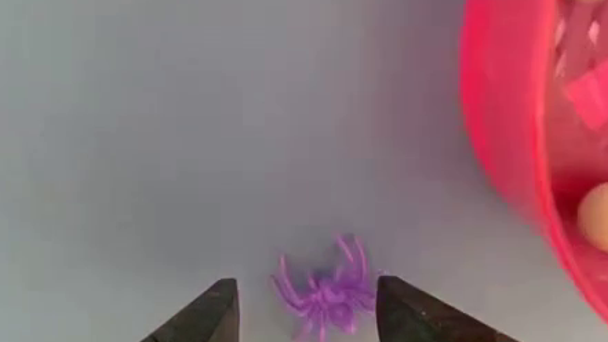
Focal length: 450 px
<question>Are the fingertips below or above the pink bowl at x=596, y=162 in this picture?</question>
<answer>below</answer>
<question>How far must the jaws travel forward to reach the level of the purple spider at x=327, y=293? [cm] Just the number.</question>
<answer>1.2</answer>
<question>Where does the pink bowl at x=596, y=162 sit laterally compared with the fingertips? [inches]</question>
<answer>2.8 to the right</answer>
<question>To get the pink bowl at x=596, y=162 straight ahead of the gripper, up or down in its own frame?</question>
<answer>up</answer>
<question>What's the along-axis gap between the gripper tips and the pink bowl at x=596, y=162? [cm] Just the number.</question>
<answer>1.0</answer>
